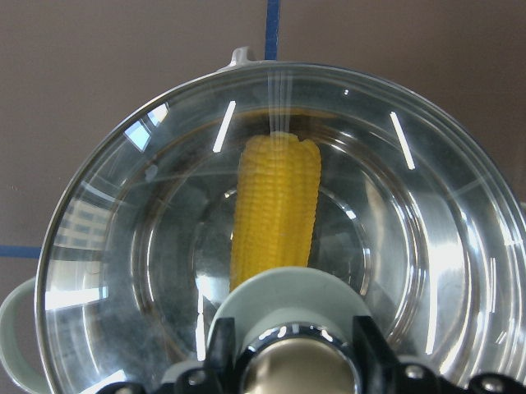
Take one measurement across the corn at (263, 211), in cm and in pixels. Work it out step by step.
Physical size ≈ 4.8 cm
Edges: (235, 209), (314, 216)
Size in pixels = sqrt((314 - 235)^2 + (216 - 209)^2) = 79 px
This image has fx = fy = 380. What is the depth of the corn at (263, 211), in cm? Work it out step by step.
Depth = focal length * physical size / size in pixels = 380 * 4.8 / 79 = 23.1 cm
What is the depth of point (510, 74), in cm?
30.7
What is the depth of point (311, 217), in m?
0.233
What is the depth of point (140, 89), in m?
0.309
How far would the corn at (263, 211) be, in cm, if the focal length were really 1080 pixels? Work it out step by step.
Depth = focal length * physical size / size in pixels = 1080 * 4.8 / 79 = 65.6 cm
